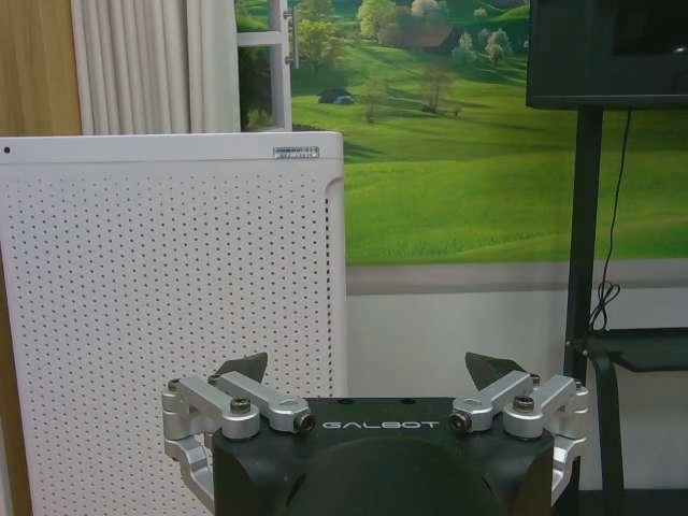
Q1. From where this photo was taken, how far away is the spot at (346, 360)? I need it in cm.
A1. 70.7

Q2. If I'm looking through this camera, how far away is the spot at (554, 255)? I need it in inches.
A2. 46.4

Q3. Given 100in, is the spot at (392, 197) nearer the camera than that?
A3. yes

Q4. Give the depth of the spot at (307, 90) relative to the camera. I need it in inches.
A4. 44.0

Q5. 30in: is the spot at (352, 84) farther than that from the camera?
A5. yes

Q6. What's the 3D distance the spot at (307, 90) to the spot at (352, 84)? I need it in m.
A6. 0.117

